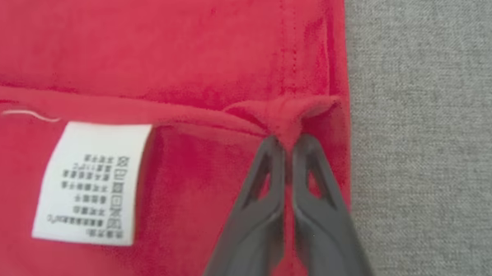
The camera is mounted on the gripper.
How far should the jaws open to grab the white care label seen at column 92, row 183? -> 2.6 cm
